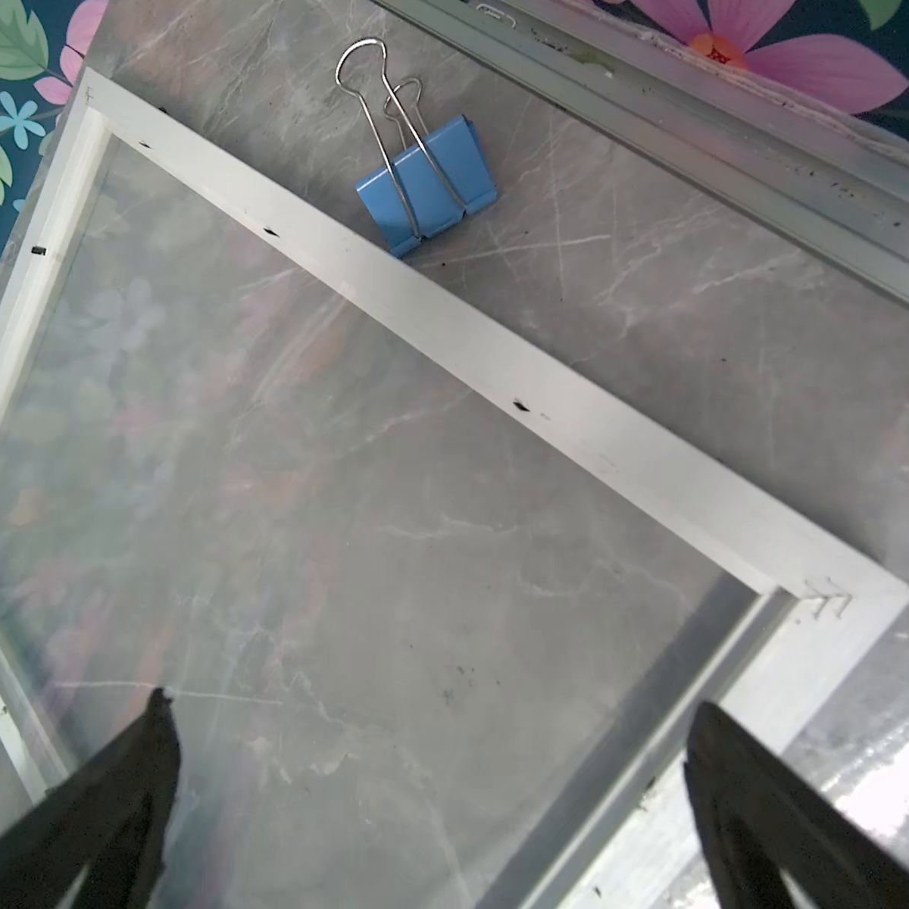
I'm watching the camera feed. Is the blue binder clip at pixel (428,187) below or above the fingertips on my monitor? Above.
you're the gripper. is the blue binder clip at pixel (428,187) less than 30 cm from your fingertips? Yes.
